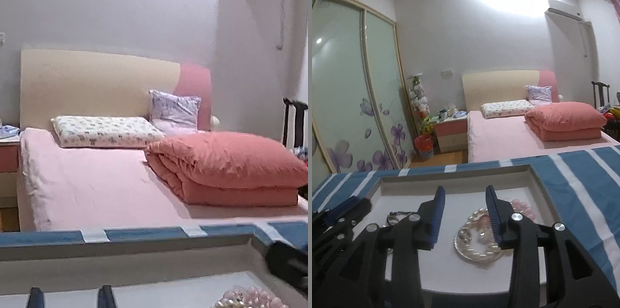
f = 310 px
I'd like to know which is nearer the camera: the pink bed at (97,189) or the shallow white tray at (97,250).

The shallow white tray sits closer.

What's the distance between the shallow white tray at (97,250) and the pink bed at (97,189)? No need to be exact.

Roughly 39 inches in a straight line.

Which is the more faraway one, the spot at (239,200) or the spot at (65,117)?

The spot at (65,117), by depth.

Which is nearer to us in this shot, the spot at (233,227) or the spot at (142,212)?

The spot at (233,227), by the look of it.

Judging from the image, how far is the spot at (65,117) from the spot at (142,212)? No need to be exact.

Roughly 45 inches.

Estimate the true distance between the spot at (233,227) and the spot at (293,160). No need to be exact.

About 44 inches.

